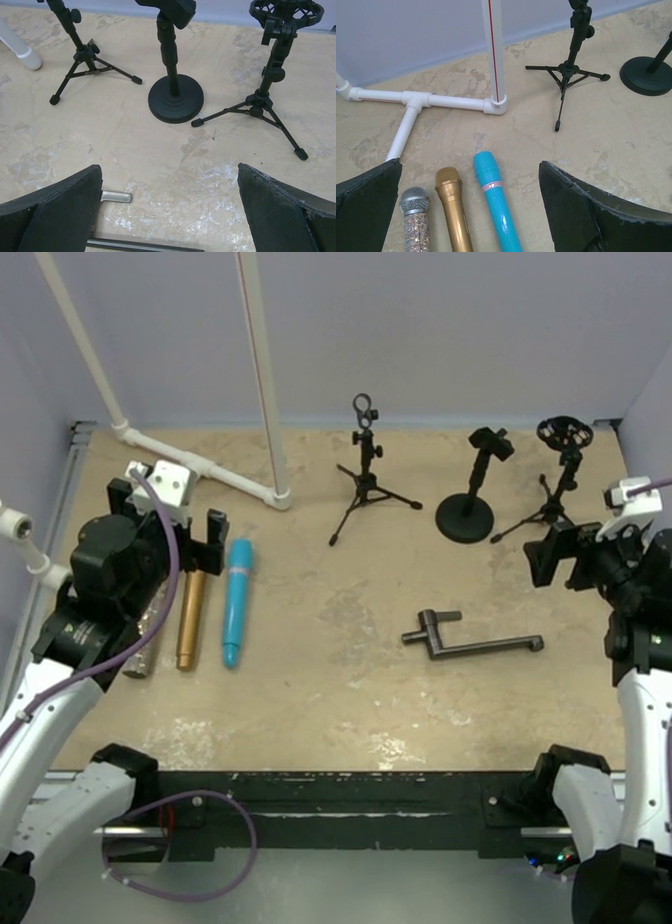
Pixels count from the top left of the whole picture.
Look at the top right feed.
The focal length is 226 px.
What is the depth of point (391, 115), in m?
0.53
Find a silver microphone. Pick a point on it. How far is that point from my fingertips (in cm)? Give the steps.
Where the fingertips would meet: pixel (470, 165), depth ~ 14.8 cm
Silver microphone: pixel (414, 220), depth ~ 36.4 cm
Forward = object depth - fingertip depth = 36.4 - 14.8 = 21.6 cm
Right of the fingertips ~ -10.2 cm
Down from the fingertips ~ 12.6 cm
Total distance = sqrt(forward**2 + right**2 + down**2) = sqrt(21.6**2 + (-10.2)**2 + 12.6**2) = 27.0 cm
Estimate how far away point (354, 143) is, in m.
0.50
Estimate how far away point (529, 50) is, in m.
0.60
